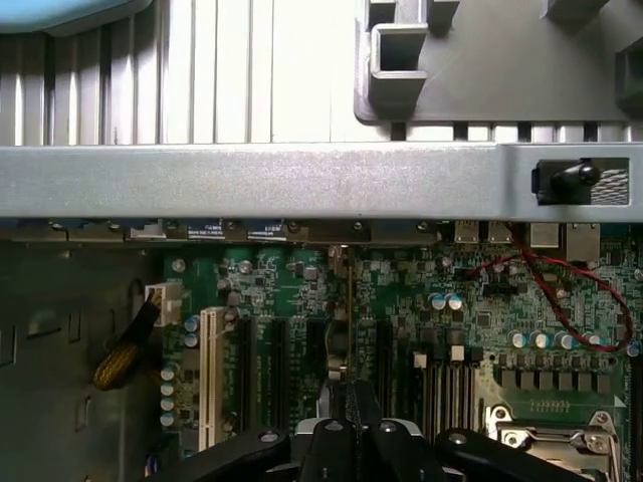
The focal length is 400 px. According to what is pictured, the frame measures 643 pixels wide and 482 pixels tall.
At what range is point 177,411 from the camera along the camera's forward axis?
0.792 ft

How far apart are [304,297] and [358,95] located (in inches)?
5.13

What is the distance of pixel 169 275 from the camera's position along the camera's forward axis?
0.245 meters

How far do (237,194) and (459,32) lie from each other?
225 mm

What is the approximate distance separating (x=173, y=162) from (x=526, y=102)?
0.764 ft

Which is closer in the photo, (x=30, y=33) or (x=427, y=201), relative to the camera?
(x=427, y=201)

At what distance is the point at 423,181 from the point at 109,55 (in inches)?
10.91

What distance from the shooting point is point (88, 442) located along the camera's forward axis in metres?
0.189

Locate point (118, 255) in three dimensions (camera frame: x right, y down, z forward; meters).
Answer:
(-0.108, 0.005, 0.210)

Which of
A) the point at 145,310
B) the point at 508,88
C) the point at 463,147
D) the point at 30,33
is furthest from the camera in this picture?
the point at 30,33

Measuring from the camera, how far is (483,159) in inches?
3.24

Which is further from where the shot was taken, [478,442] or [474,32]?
[474,32]

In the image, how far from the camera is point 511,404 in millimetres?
227

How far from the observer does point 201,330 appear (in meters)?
0.229

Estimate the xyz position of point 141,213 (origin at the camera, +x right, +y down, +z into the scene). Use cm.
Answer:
(-4.0, -0.7, 8.9)

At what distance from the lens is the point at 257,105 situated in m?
0.256

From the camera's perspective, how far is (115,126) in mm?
265
